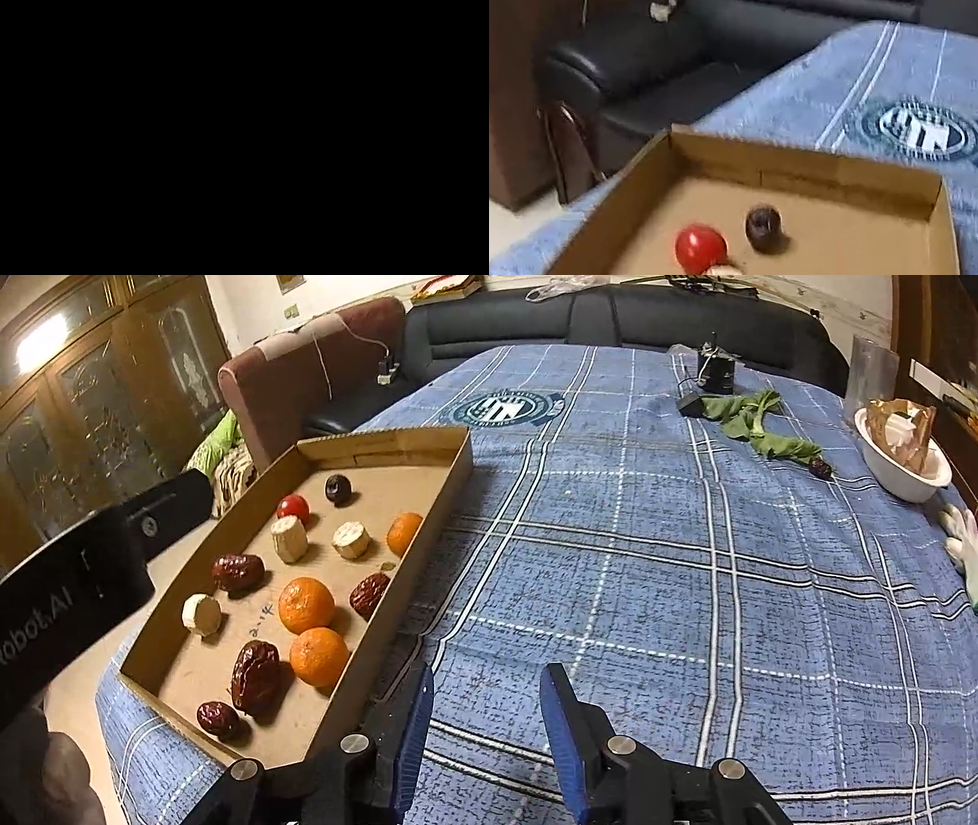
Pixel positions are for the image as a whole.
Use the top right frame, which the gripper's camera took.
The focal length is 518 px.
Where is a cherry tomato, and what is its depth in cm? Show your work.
Position in the image: (699, 247)
Endpoints: (678, 262), (722, 235)
Size in the image = sqrt((722 - 678)**2 + (262 - 235)**2) = 52 px
True size ~ 3.0 cm
Distance from the camera = focal length * true size / size in the image = 518 * 3.0 / 52 = 29.9 cm
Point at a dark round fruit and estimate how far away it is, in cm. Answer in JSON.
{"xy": [764, 226], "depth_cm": 31.9}
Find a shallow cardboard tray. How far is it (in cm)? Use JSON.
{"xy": [945, 258], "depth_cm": 29.2}
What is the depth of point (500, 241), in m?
1.502
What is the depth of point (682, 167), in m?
0.390
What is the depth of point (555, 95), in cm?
146.2
